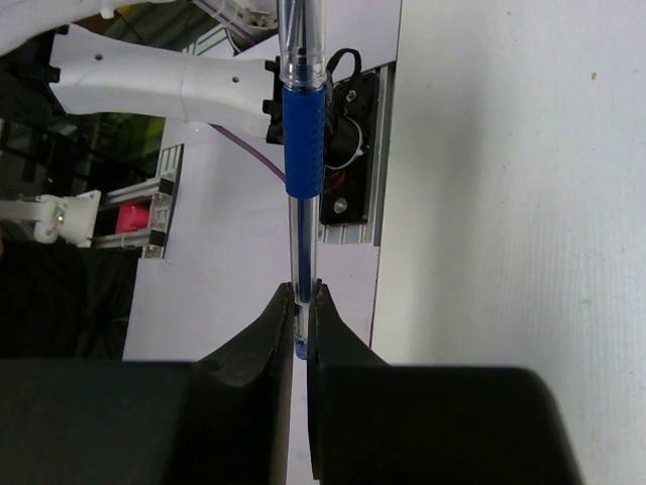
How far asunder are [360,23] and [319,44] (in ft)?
1.772

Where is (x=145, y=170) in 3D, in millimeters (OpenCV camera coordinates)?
(-1245, -548, 2758)

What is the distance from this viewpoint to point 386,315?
0.436m

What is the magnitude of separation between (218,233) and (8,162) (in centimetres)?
208.3

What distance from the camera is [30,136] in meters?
2.023

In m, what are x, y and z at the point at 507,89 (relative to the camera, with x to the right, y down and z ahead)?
(0.186, -0.161, 0.397)

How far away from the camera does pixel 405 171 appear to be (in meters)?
0.457

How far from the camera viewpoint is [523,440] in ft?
0.099

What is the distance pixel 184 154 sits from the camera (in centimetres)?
82.2

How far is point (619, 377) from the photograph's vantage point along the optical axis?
0.972 feet

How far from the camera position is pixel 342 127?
455 mm

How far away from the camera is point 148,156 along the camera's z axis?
278.2 centimetres

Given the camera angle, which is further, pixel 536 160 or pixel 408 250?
pixel 408 250

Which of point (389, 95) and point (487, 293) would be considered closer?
point (487, 293)

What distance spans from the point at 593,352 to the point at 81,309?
994 millimetres

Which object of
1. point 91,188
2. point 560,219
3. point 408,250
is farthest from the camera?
point 91,188

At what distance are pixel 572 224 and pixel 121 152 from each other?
134.15 inches
